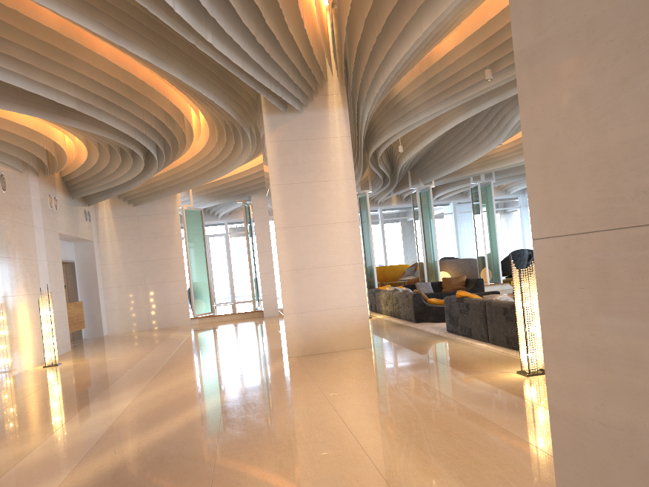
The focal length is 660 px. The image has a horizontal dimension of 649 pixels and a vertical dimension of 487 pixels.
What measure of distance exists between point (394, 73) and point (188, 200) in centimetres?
1353

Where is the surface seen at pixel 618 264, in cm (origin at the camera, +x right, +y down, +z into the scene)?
(44, 3, 97)

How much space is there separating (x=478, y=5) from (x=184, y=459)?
5.60 meters

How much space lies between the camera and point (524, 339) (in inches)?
246

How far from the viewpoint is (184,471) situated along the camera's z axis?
4.31 meters

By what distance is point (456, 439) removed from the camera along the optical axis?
4316mm

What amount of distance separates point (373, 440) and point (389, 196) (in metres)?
19.3

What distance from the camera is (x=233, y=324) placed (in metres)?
17.5

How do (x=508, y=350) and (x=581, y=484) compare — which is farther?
(x=508, y=350)

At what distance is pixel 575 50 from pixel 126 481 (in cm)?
404

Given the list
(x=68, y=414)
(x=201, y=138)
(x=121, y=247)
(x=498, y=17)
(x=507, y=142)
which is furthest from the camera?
(x=121, y=247)

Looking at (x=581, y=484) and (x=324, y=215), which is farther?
(x=324, y=215)

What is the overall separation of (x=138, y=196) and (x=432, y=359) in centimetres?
1239

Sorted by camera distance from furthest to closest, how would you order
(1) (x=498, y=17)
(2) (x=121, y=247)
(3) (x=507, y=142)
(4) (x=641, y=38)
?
(2) (x=121, y=247)
(3) (x=507, y=142)
(1) (x=498, y=17)
(4) (x=641, y=38)

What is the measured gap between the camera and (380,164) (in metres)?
16.0

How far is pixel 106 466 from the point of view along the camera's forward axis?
183 inches

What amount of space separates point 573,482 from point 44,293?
12.0 meters

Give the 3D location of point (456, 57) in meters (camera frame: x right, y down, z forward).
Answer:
(1.77, -2.48, 8.83)

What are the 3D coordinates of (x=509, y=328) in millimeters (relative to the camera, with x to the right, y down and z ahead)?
(2245, 1034, 7847)

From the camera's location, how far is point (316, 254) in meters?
9.60

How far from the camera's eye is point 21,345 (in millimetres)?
11497

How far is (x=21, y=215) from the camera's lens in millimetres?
12306

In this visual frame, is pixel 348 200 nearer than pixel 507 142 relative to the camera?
Yes
